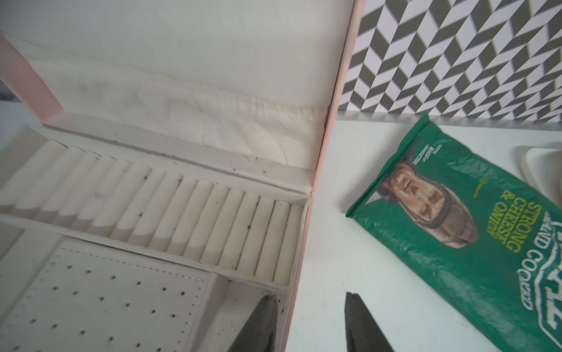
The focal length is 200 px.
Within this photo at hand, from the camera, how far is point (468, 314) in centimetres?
20.1

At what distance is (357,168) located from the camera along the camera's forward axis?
0.931ft

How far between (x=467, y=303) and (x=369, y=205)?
130 millimetres

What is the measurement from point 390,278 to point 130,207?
26.9 centimetres

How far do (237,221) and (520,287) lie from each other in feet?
0.971

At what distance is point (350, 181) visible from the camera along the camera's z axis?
0.893 feet

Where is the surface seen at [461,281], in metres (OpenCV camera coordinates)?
(0.167, 0.089, 0.200)

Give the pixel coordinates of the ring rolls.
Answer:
[178, 211]

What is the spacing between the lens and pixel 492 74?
26.5cm

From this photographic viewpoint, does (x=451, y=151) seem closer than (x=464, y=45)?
No

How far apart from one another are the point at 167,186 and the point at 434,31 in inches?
12.74

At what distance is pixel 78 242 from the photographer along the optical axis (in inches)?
5.89

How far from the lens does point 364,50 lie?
0.239 metres

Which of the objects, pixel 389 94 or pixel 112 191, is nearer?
pixel 112 191

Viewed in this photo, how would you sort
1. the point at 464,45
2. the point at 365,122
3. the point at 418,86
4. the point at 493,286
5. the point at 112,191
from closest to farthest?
the point at 112,191 < the point at 493,286 < the point at 464,45 < the point at 418,86 < the point at 365,122

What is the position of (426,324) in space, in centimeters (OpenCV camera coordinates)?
(13.4, 13.2, 20.4)

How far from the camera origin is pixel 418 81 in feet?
0.897

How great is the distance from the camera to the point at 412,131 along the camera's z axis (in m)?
0.307

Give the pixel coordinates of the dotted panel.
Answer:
(106, 289)
